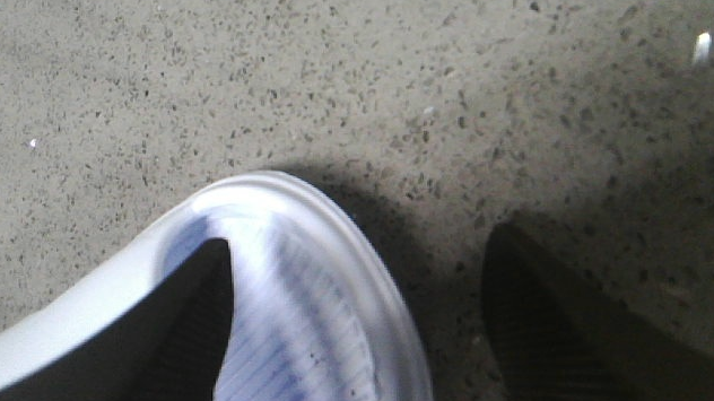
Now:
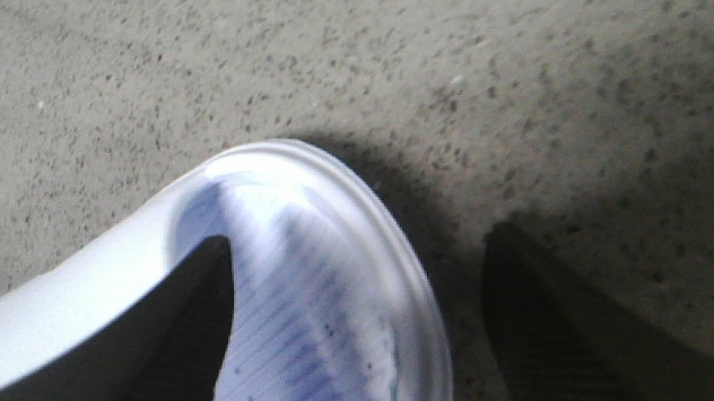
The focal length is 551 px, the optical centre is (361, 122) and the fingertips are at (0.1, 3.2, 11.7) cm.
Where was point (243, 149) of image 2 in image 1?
[227, 182]
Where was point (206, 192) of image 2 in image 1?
[192, 226]
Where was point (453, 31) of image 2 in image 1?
[424, 62]
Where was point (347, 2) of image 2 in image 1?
[324, 36]
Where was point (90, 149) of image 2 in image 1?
[81, 186]
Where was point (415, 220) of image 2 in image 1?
[391, 251]
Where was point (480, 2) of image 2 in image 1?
[449, 34]
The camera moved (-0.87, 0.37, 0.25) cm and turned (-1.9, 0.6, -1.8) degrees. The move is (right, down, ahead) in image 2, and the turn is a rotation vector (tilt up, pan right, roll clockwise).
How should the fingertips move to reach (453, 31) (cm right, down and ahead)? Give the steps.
Same point in image 1: (424, 62)
Lens distortion: small
With the camera's turn undone = (424, 62) rotated by (1.9, -0.6, 1.8) degrees = (421, 45)
Parallax in x = 421 - 453 = -32 px
Pixels from centre = 421 - 361 = 60 px
Depth = (focal length × move right - pixels from centre × move ahead) / parallax = (551 × (-0.87) - 60 × 0.25) / (-32) = (-479.37 - 15) / (-32) = -494.37 / (-32) = 15.4 cm
Right of the camera = (x - centre x) × depth / focal length = (453 - 361) × 15.4 / 551 = 2.6 cm
Down from the camera = (y - centre y) × depth / focal length = (31 - 122) × 15.4 / 551 = -2.5 cm
Offset = (right, down, depth) - fingertips = (2.6, -2.5, 15.4) - (0.1, 3.2, 11.7) = (2.5, -5.7, 3.7) cm
Between the fingers? no
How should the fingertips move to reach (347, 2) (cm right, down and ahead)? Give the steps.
Same point in image 1: (324, 36)
Lens distortion: small
With the camera's turn undone = (324, 36) rotated by (1.9, -0.6, 1.8) degrees = (321, 16)
Parallax in x = 321 - 347 = -26 px
Pixels from centre = 321 - 361 = -40 px
Depth = (focal length × move right - pixels from centre × move ahead) / parallax = (551 × (-0.87) - (-40) × 0.25) / (-26) = (-479.37 - (-10)) / (-26) = -469.37 / (-26) = 18.1 cm
Right of the camera = (x - centre x) × depth / focal length = (347 - 361) × 18.1 / 551 = -0.5 cm
Down from the camera = (y - centre y) × depth / focal length = (2 - 122) × 18.1 / 551 = -3.9 cm
Offset = (right, down, depth) - fingertips = (-0.5, -3.9, 18.1) - (0.1, 3.2, 11.7) = (-0.6, -7.1, 6.4) cm
Between the fingers? no
